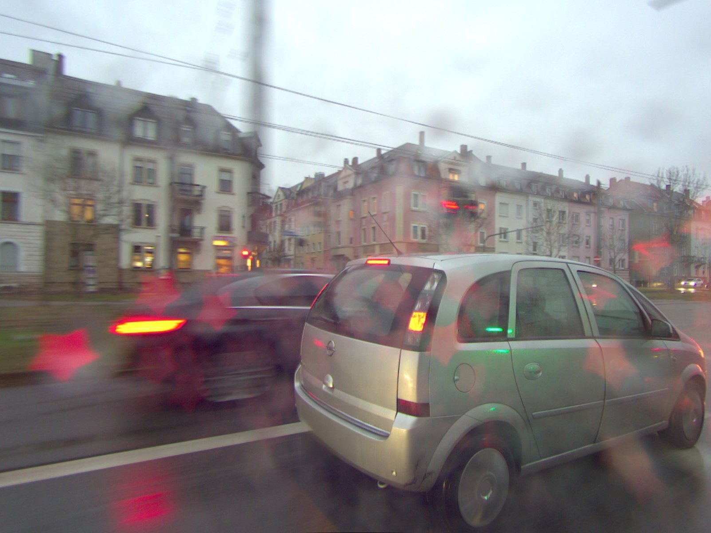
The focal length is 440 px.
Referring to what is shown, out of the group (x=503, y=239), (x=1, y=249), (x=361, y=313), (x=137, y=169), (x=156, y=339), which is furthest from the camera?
(x=503, y=239)

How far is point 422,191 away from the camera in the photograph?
50477mm

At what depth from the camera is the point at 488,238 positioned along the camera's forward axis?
2192 inches

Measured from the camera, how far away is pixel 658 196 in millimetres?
38129

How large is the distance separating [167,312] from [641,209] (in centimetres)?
8731

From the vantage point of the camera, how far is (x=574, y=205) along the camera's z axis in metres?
64.4

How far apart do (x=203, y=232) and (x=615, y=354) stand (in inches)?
1520

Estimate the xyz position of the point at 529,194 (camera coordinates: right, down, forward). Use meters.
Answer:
(23.58, -9.36, 59.09)

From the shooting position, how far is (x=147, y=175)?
41.3 m

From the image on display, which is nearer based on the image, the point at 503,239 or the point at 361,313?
the point at 361,313

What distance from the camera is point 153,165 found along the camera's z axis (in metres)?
36.7

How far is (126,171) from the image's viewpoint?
35.7 metres

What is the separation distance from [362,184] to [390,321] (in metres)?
53.6

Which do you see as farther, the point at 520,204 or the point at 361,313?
the point at 520,204

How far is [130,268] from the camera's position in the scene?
117 feet

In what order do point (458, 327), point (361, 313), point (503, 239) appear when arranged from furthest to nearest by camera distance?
point (503, 239) → point (458, 327) → point (361, 313)

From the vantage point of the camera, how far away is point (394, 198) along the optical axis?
4902 cm

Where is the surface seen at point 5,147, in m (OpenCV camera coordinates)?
(-25.21, -8.23, 31.77)

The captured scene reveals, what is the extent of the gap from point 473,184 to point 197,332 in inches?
2100

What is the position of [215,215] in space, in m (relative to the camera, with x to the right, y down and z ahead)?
(-12.38, -4.36, 38.98)

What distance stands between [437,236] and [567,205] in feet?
83.1

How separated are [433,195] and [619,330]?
49.3 m
